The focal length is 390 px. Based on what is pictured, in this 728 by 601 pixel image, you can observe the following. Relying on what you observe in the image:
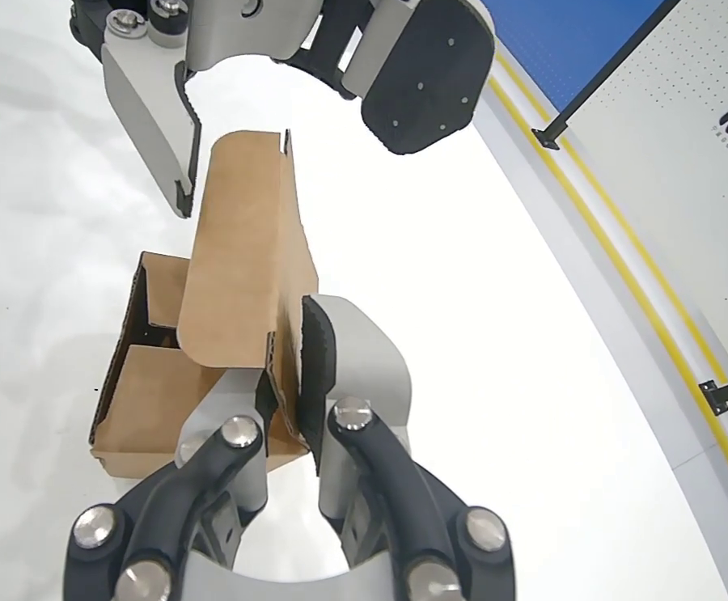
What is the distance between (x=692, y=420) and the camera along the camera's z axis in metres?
1.58

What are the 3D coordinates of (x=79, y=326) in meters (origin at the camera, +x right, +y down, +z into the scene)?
(-0.163, 0.017, 0.204)

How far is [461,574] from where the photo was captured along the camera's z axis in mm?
65

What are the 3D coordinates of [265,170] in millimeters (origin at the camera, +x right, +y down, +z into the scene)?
(-27, -34, 105)

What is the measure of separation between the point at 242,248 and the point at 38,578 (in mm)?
179

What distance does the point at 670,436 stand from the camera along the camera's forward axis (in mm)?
1462

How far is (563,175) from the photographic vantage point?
2178 mm

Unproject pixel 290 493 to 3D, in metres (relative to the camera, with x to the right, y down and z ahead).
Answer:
(-0.042, 0.109, 0.213)

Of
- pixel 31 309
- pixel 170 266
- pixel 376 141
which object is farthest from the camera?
pixel 376 141

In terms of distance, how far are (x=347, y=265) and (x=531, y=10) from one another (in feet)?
8.67

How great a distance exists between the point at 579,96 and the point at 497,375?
88.57 inches

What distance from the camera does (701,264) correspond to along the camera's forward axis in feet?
6.01

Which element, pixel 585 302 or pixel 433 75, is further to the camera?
pixel 585 302

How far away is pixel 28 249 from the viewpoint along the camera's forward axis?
8.35 inches

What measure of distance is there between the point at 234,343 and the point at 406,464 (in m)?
0.04

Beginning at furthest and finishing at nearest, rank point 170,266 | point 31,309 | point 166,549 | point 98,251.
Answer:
point 98,251
point 31,309
point 170,266
point 166,549

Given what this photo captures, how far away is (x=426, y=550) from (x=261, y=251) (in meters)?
0.07

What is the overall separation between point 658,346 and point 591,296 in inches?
14.01

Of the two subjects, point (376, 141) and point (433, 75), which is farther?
point (376, 141)

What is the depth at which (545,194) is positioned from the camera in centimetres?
199.6

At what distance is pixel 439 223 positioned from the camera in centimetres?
40.3

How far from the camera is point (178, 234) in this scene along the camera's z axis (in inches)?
10.41
